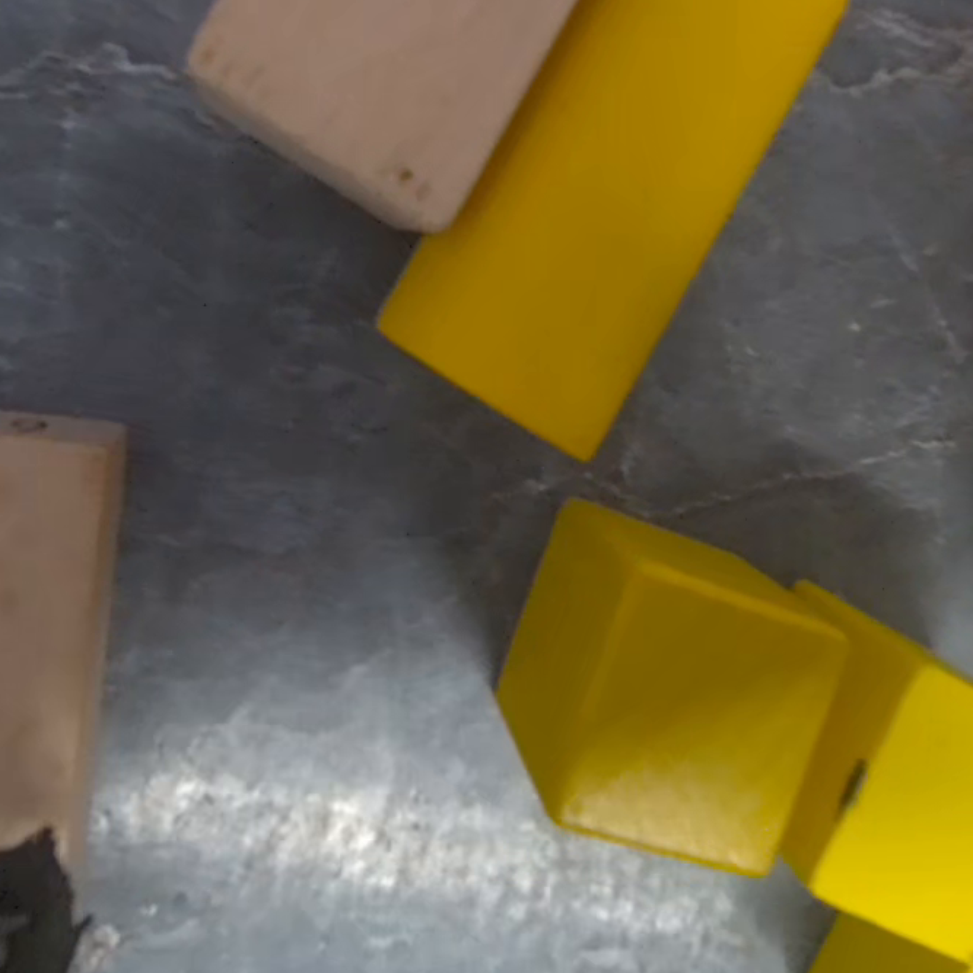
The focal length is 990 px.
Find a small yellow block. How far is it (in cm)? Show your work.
Position in the image: (935, 778)
Endpoints: (822, 899), (948, 672)
Size in pixels = √((948 - 822)² + (899 - 672)²) = 260 px
True size ≈ 3.0 cm
Distance from the camera = focal length × true size / size in pixels = 990 × 3.0 / 260 = 11.4 cm
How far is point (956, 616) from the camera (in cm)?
15.5
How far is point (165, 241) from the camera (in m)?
0.120
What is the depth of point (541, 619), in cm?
12.9
